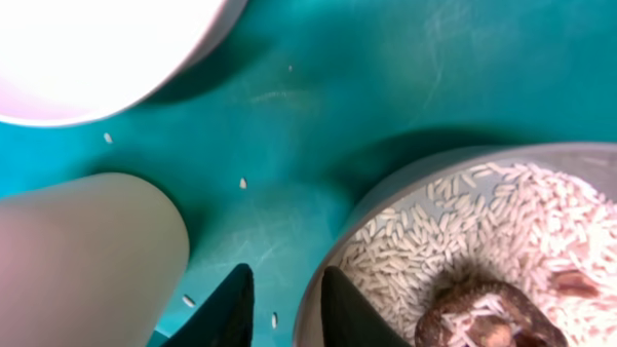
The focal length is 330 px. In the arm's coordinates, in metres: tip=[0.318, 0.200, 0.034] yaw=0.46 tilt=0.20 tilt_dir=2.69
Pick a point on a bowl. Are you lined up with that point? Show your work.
Bowl: at (75, 43)
Where the gripper would land: (297, 223)
Gap right in the image ~ -0.080 m
Gap up in the image ~ 0.068 m
Image right, in the arm's axes = (cos(yaw), sin(yaw)) = (cos(0.46), sin(0.46)) = (0.896, 0.444)
Image up, in the arm's axes = (-sin(yaw), cos(yaw)) = (-0.444, 0.896)
Move = gap right * image right + gap up * image up = -0.080 * (0.896, 0.444) + 0.068 * (-0.444, 0.896) = (-0.102, 0.025) m
Goal = tip + move = (0.318, 0.200) + (-0.102, 0.025) = (0.216, 0.225) m
Length of the move = sqrt((-0.102)**2 + 0.025**2) = 0.105 m
Lined up (within 0.02 m)? 0.105 >= 0.02, so no
